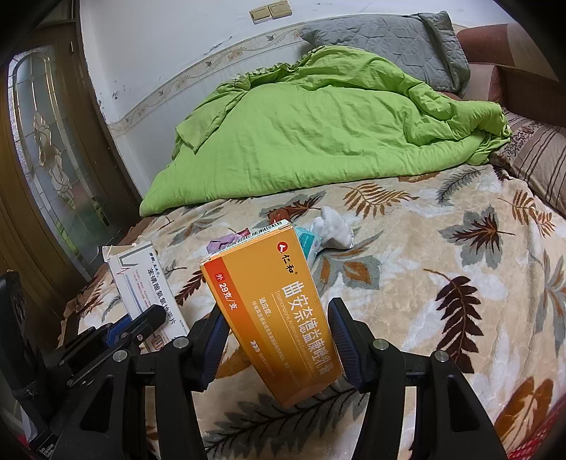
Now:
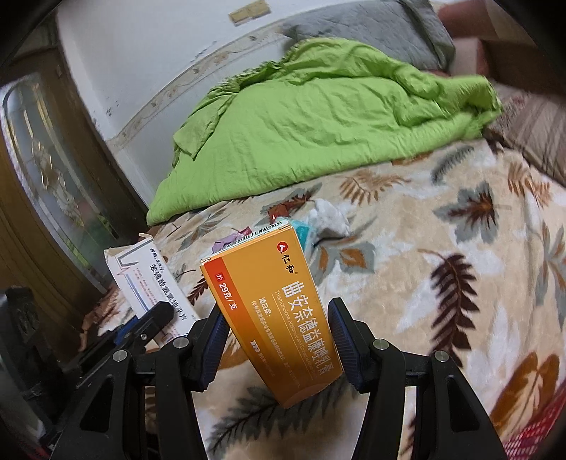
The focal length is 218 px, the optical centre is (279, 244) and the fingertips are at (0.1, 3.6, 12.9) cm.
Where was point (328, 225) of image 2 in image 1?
[333, 235]
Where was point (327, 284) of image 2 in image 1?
[328, 296]
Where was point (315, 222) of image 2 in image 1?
[320, 231]
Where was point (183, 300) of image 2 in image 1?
[171, 299]
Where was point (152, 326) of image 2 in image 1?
[148, 328]
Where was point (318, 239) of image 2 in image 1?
[322, 248]
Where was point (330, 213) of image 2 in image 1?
[337, 223]
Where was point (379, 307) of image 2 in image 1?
[384, 326]
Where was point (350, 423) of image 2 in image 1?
[349, 444]
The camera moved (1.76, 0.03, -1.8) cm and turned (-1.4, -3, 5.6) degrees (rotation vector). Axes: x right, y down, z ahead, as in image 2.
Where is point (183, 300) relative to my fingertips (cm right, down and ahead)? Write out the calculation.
Match in image 1: (171, 299)
Lens distortion: too large to triangulate
Estimated depth ≈ 17.3 cm
Right of the camera ≈ -8.4 cm
Down from the camera ≈ 4.9 cm
Offset = (right, down, depth) - fingertips = (-8.4, 4.9, 17.3) - (0.1, 3.6, 12.9) = (-8.5, 1.3, 4.4) cm
If I closed now, would that point be between the fingertips? no
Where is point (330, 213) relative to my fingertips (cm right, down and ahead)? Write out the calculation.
Match in image 1: (337, 223)
Lens distortion: small
Corrected for the turn = (337, 223) rotated by (1.4, 3, -5.6) degrees = (347, 211)
Parallax in x = 347 - 330 = 17 px
Pixels from centre = 347 - 279 = 68 px
Depth = (focal length * move right - pixels from centre * move ahead) / parallax = (218 * 1.76 - 68 * (-1.8)) / 17 = (383.68 - (-122.4)) / 17 = 506.08 / 17 = 29.8 cm
Right of the camera ≈ 7.2 cm
Down from the camera ≈ -4.4 cm
Offset = (right, down, depth) - fingertips = (7.2, -4.4, 29.8) - (0.1, 3.6, 12.9) = (7.1, -8.0, 16.9) cm
If I closed now, would that point be between the fingertips? no
